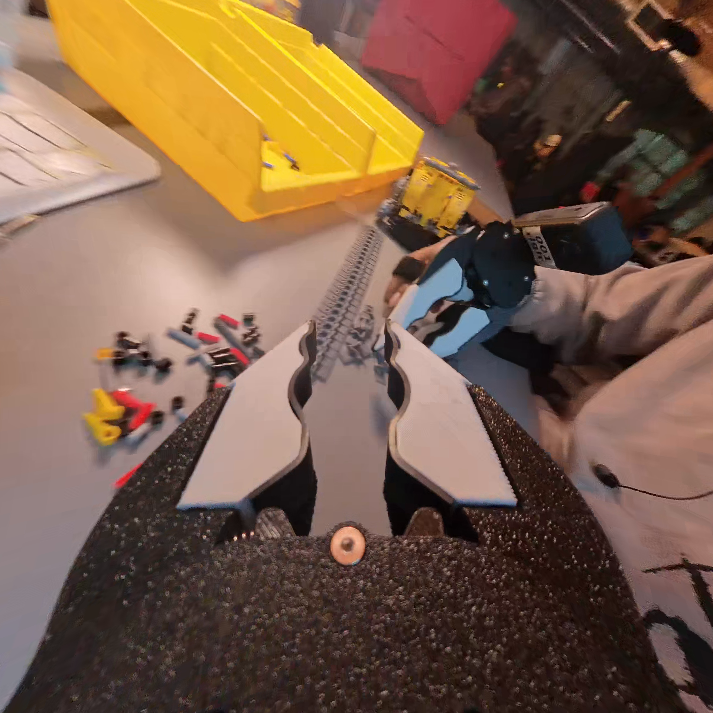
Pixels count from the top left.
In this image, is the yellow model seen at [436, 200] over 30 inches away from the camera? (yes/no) No.
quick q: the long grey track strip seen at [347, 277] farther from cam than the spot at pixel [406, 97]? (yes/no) No.
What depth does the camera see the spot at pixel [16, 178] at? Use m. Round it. 0.21
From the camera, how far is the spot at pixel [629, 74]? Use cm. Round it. 402
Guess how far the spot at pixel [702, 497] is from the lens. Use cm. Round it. 23
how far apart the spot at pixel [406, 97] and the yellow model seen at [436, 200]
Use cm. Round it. 69
